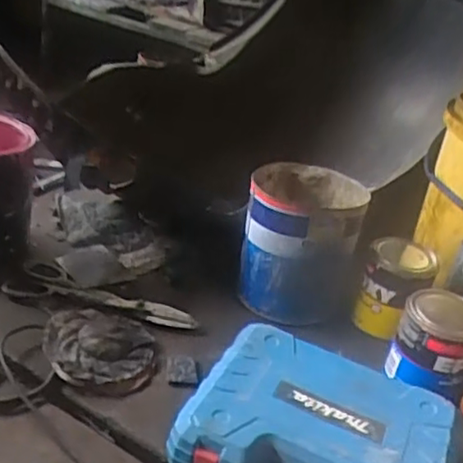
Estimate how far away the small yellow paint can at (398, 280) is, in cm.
100.7
